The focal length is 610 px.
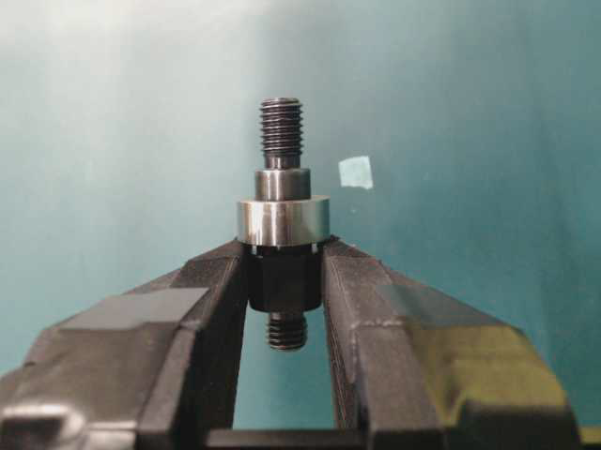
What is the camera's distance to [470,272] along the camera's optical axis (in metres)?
0.19

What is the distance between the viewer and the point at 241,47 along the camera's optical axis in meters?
0.23

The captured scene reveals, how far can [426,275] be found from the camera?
0.629 ft

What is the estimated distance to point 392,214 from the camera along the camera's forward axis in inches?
7.85

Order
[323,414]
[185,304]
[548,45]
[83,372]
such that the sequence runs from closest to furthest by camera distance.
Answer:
1. [83,372]
2. [185,304]
3. [323,414]
4. [548,45]

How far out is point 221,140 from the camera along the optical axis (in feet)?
0.70

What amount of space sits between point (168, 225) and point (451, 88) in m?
0.11

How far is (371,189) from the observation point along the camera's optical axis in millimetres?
203

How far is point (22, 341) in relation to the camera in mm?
196

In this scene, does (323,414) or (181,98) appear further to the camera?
(181,98)

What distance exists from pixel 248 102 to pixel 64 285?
0.09 metres

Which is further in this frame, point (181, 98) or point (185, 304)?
point (181, 98)

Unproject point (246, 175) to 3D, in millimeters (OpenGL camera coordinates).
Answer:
(-17, 20, -208)

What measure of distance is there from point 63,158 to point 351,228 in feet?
0.35

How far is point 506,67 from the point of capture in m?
0.21

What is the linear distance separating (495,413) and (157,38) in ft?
0.67

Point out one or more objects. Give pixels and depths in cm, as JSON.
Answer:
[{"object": "washer", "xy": [283, 221], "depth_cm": 14.3}, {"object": "shaft", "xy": [283, 188], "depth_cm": 14.4}]

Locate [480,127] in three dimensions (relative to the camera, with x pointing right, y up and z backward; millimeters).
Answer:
(62, 36, -207)
